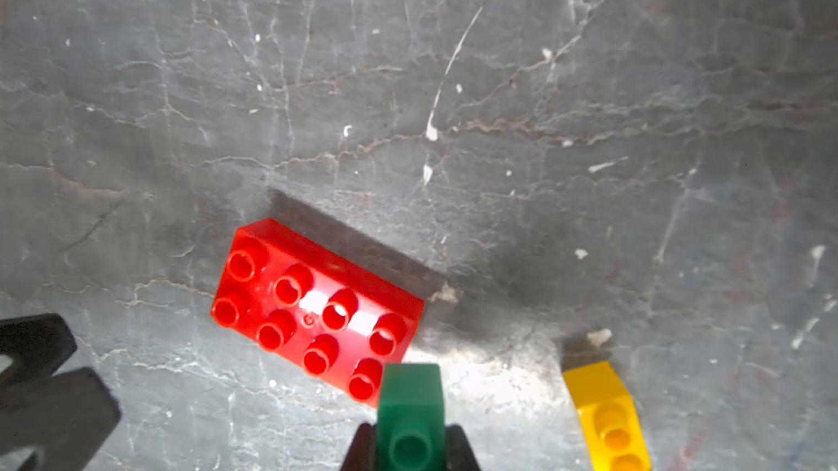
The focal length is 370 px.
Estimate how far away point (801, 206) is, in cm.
10.7
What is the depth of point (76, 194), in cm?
14.5
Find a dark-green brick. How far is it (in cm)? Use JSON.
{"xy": [409, 392], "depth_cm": 8.8}
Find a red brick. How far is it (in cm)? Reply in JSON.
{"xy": [316, 307], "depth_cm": 11.8}
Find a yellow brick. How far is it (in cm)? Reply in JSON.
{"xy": [612, 431], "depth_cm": 10.8}
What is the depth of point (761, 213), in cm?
10.9
